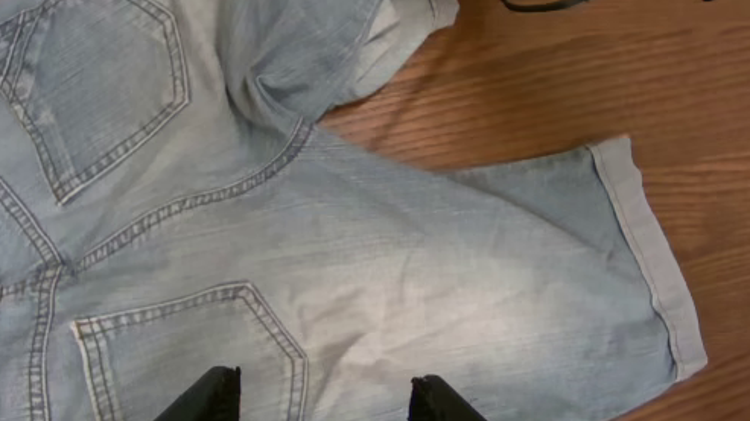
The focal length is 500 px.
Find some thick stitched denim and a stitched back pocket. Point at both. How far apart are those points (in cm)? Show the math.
Thick stitched denim: pixel (142, 233), depth ≈ 33.7 cm
Stitched back pocket: pixel (81, 60), depth ≈ 34.8 cm
Difference across the image ≈ 13.2 cm
Depth difference = 34.8 − 33.7 = 1.1 cm
Straight-line distance = √(difference across the image² + depth difference²) = √(13.2² + 1.1²) = 13.2 cm
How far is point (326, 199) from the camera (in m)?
0.362
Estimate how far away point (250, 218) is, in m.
0.351
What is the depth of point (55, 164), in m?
0.334
